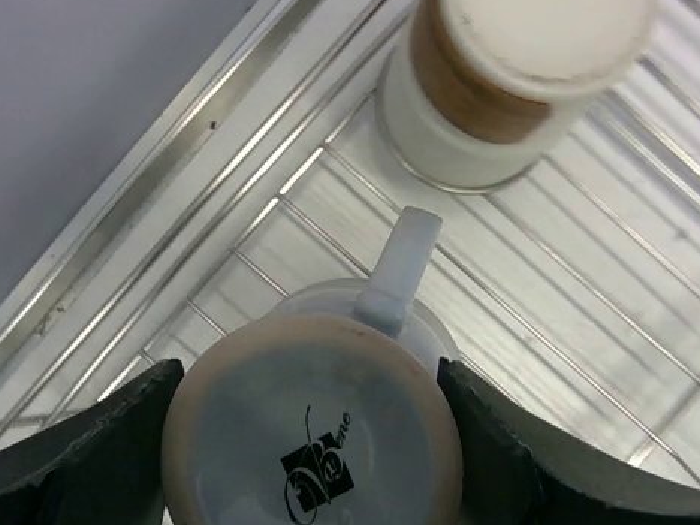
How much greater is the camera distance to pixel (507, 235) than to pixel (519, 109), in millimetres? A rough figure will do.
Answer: 104 mm
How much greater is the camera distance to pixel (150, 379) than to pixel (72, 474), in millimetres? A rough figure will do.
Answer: 45 mm
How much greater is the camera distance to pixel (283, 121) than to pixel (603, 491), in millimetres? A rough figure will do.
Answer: 209 mm
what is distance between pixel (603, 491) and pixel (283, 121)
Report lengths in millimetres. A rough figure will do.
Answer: 237 mm
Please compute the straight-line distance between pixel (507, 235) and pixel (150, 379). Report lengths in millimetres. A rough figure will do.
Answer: 195 mm
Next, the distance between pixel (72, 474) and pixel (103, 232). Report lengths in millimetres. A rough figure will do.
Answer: 207 mm
